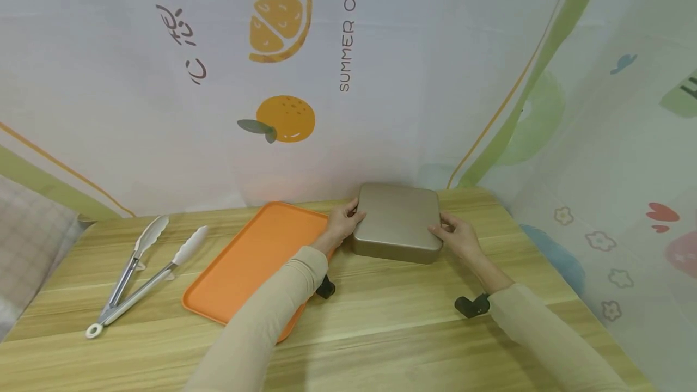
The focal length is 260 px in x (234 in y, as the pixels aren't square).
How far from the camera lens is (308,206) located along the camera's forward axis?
0.639 meters

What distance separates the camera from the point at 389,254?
548mm

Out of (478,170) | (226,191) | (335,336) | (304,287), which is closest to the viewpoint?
(304,287)

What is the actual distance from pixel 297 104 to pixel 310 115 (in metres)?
0.031

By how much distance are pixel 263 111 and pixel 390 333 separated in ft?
1.518

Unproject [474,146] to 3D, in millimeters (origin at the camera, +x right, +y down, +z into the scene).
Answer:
(273, -125, 579)

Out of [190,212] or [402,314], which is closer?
[402,314]

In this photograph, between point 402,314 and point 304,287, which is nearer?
point 304,287

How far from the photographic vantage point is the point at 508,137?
57.3 cm

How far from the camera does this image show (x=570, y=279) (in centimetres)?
51.9

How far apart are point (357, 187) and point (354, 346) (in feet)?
1.194

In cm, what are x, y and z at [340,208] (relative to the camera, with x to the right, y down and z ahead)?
(-2.6, 2.7, 51.4)

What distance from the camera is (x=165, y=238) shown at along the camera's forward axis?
565 mm

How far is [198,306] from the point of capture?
17.47 inches

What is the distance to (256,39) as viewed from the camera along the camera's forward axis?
0.329 m

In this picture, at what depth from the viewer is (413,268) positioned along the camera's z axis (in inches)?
20.73

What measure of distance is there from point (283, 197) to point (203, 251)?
0.210m

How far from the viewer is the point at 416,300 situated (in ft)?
1.568

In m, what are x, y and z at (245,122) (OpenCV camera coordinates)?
(-0.176, -0.135, 0.420)

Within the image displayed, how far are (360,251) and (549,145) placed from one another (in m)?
0.464

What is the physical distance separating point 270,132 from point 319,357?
422 mm

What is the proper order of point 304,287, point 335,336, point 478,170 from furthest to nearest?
point 478,170 → point 335,336 → point 304,287
